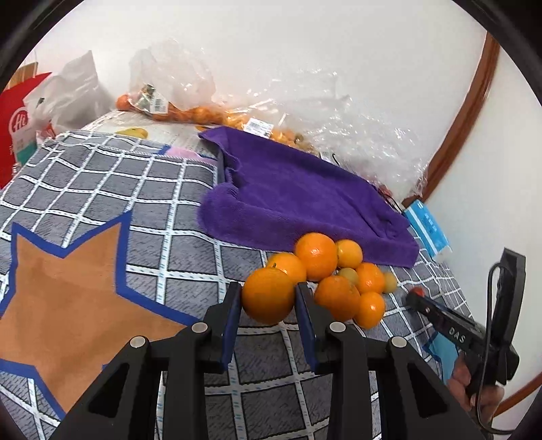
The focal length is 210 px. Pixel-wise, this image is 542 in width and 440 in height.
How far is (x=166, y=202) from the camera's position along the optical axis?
0.176 metres

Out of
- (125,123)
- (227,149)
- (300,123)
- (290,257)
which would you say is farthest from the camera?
(300,123)

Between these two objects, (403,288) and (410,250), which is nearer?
(403,288)

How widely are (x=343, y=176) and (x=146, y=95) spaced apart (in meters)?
0.415

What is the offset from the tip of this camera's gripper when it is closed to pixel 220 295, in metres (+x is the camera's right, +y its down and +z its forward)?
(-0.032, 0.007, 0.007)

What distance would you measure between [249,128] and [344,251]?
1.058 feet

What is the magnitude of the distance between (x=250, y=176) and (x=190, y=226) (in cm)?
13.1

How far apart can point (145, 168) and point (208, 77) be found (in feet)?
0.589

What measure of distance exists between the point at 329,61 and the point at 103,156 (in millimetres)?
514

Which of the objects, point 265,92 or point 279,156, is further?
point 265,92

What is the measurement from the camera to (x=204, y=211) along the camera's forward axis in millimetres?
162

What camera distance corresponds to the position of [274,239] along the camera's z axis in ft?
0.601

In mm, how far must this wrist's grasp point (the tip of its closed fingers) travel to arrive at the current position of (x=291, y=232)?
68

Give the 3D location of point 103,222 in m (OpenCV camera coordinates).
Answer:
(-0.133, -0.010, 0.130)

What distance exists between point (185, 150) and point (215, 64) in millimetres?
285

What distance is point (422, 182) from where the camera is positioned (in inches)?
19.55

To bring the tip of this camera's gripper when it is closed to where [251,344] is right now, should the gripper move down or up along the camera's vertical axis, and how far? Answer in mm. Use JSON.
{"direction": "down", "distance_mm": 34}

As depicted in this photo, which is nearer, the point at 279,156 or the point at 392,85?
the point at 279,156

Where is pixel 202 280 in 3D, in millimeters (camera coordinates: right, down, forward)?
(-45, 32, 139)

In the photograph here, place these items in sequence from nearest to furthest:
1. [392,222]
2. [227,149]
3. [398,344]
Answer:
[398,344], [227,149], [392,222]

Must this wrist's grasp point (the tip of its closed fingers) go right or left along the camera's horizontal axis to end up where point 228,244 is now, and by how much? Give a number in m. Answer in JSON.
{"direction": "left", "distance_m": 0.033}

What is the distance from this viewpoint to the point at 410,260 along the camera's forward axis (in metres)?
0.282

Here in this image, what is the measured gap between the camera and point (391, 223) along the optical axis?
33.9 centimetres

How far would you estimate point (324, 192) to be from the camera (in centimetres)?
33.6

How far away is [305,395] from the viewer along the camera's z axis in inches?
4.04

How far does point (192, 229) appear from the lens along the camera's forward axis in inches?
6.49

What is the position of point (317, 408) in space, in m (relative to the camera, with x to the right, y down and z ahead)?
(0.033, 0.113, 0.098)
